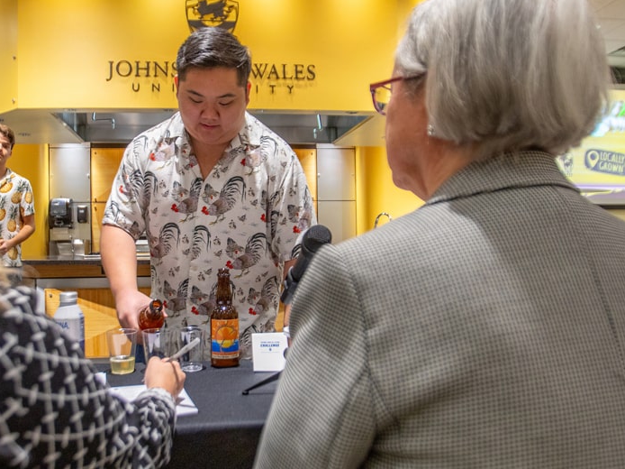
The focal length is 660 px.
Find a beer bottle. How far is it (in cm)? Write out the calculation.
Pixel: (224, 326)
Edge pixels: (223, 269), (225, 366)
Size in pixels = √((225 − 223)² + (366 − 269)²) = 97 px
Actual size ≈ 21.5 cm
Distance = focal length × actual size / size in pixels = 660 × 21.5 / 97 = 146.3 cm
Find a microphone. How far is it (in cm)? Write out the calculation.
Pixel: (304, 258)
Edge pixels: (282, 302), (323, 225)
Size in pixels = √((323 − 282)² + (302 − 225)²) = 87 px
Actual size ≈ 15.3 cm
Distance = focal length × actual size / size in pixels = 660 × 15.3 / 87 = 116.1 cm
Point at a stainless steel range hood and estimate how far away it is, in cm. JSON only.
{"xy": [142, 121], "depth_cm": 413.3}
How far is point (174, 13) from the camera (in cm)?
346.4
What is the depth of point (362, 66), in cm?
354.0
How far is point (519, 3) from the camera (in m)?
0.798
